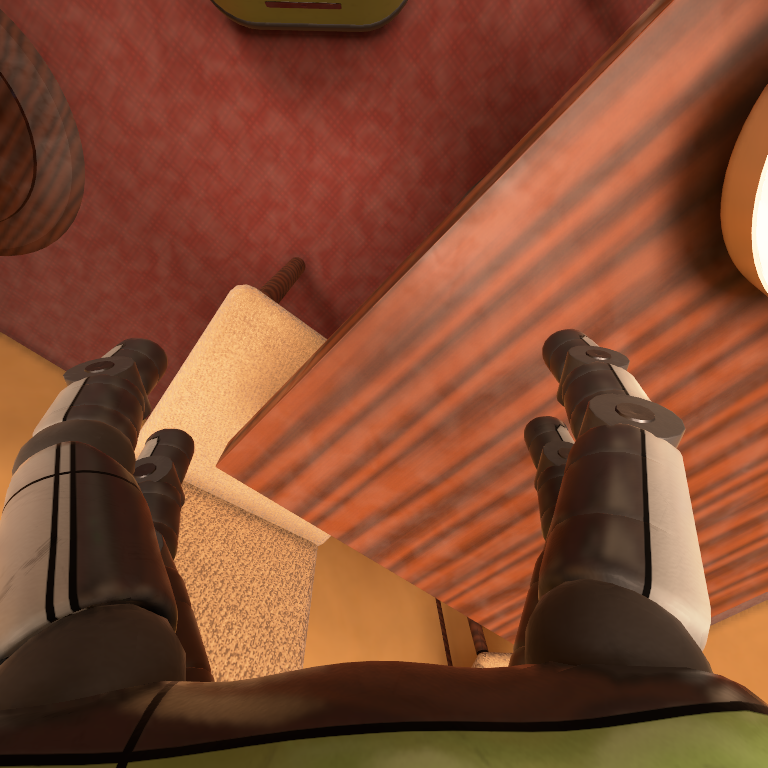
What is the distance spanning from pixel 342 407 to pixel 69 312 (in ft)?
3.735

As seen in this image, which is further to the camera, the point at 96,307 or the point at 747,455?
the point at 96,307

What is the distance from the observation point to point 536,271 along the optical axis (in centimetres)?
34.5

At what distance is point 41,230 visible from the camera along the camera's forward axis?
0.949 m

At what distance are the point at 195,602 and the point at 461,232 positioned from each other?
68.7 cm

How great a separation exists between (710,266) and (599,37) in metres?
0.876

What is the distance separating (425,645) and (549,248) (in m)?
1.709

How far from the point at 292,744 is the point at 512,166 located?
366 millimetres

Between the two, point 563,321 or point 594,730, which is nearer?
point 594,730

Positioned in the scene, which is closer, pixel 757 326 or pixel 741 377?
pixel 757 326

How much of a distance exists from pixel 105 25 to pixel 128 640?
1253 mm

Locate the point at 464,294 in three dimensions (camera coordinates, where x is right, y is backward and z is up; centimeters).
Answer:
(7.9, -35.2, 8.8)

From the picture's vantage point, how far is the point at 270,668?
0.600m

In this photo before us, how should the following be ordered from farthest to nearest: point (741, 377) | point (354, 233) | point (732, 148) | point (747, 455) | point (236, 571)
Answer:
point (354, 233), point (236, 571), point (747, 455), point (741, 377), point (732, 148)

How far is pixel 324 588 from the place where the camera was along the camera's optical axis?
133.0 centimetres

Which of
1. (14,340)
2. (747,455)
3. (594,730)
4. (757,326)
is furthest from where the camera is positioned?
(14,340)

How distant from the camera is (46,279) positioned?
1024 mm

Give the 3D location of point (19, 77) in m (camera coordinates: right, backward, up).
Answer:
(-0.811, -0.797, 0.682)

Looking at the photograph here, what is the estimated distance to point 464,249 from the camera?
33.2 centimetres

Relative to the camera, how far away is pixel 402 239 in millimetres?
1027

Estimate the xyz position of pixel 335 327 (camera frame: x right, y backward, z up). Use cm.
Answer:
(-15.4, -113.8, 17.9)

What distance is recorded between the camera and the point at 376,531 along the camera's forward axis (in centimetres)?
50.1

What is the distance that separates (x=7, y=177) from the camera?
2.839ft
